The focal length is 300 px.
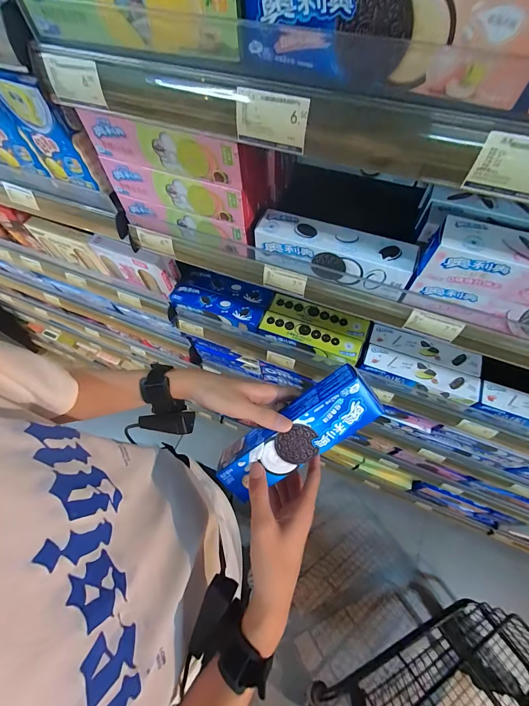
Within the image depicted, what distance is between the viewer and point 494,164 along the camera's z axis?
0.229 m

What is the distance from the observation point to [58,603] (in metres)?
0.202

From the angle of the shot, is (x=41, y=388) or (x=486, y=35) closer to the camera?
(x=486, y=35)

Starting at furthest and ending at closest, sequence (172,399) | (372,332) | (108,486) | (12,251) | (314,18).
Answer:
1. (12,251)
2. (372,332)
3. (172,399)
4. (108,486)
5. (314,18)

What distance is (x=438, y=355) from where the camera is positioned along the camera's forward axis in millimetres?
592

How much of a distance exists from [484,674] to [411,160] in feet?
5.245

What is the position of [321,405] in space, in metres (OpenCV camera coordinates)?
(0.064, 0.059, 0.338)

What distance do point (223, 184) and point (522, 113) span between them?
0.280 meters

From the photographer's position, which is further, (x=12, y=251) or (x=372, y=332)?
(x=12, y=251)

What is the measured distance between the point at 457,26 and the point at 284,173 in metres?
0.313

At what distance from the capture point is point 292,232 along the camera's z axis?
40.5 cm

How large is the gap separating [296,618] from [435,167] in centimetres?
160.1

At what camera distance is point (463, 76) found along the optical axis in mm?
210

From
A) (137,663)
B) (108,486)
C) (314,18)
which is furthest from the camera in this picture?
(108,486)

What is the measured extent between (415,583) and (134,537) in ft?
4.662

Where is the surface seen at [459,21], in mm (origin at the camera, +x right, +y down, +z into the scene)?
(123, -209, 191)

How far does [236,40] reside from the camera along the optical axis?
245mm

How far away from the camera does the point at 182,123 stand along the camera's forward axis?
0.302m

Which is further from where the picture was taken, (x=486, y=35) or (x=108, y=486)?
(x=108, y=486)

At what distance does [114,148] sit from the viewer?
38.0 cm

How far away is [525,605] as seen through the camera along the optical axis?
1.604 metres

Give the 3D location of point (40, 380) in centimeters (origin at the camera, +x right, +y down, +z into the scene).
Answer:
(-23.4, 2.9, 31.6)

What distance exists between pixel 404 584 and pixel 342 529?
30.3cm
